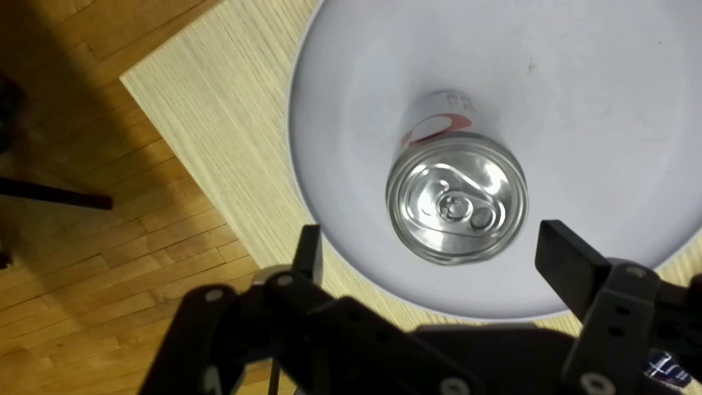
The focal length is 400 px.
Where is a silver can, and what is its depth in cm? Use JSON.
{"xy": [457, 199], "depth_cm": 15.6}
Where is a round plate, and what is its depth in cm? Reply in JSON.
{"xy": [576, 73], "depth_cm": 22.9}
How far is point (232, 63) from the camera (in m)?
0.25
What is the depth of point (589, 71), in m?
0.23
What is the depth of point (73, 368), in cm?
152.2
